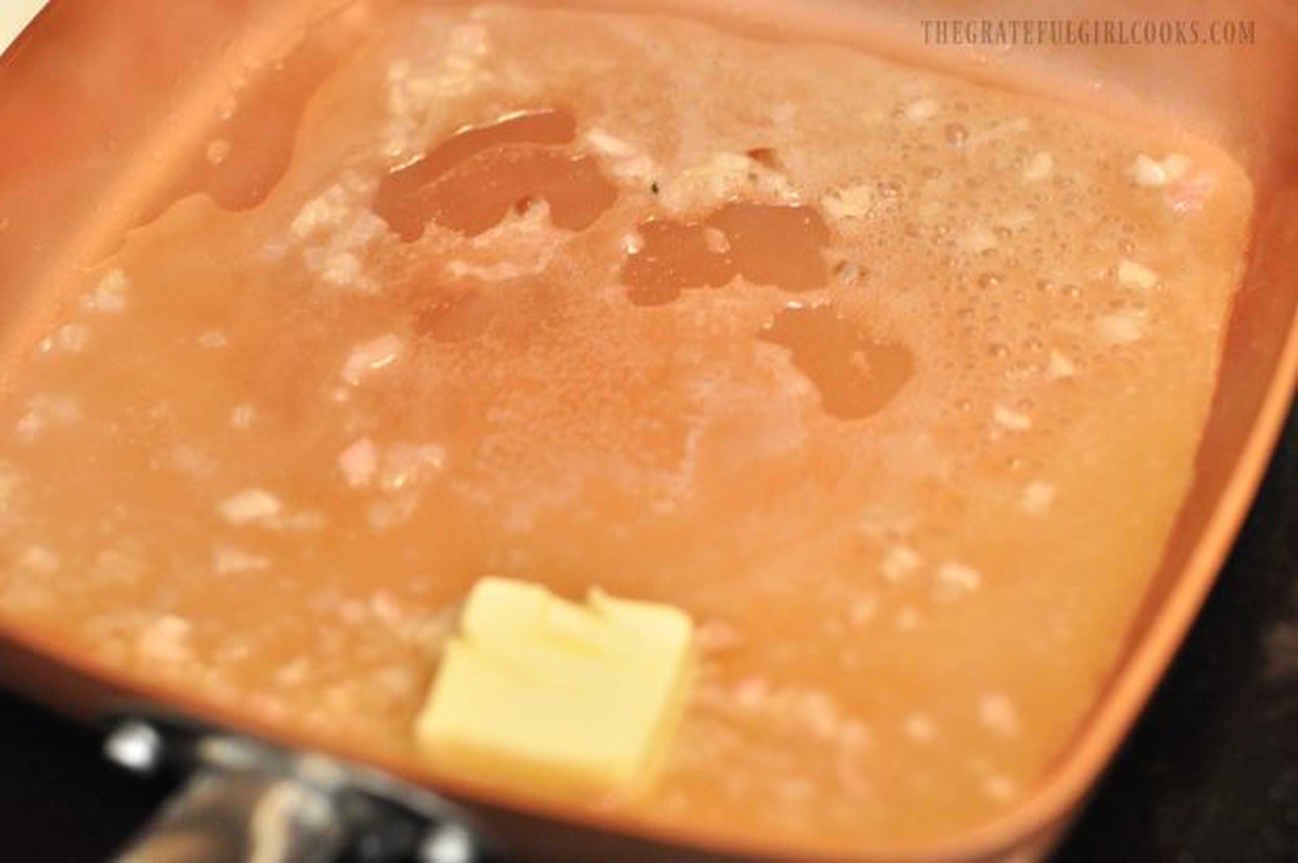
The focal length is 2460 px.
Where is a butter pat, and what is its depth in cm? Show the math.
Location: (557, 690)
Edge pixels: (426, 704), (689, 673)
Span in pixels = √((689 - 426)² + (704 - 673)²) = 265 px
Physical span ≈ 3.3 cm
Distance from the camera = focal length · physical span / span in pixels = 2460 · 3.3 / 265 = 30.6 cm
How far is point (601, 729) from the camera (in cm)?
30.2
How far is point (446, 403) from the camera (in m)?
0.358
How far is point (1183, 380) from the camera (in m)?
0.350
